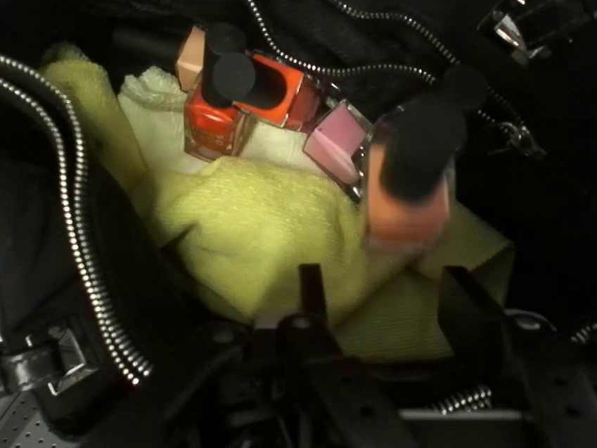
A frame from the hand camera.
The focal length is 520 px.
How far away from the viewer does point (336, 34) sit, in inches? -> approx. 8.4 inches
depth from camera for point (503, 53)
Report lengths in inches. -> approx. 7.2 inches
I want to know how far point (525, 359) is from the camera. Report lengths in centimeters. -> approx. 10.5 centimeters
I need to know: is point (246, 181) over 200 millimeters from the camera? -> yep
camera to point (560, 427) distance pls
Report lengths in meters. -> approx. 0.084 meters
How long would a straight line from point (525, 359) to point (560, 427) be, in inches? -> approx. 0.8 inches
